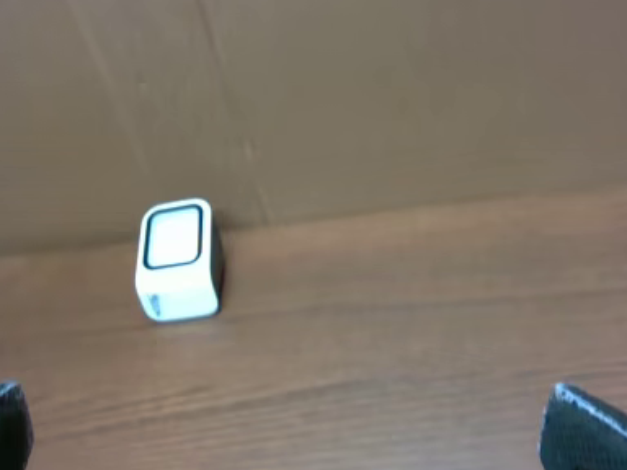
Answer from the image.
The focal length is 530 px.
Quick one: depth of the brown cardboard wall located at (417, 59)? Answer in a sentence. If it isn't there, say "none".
I'd say 578 mm.
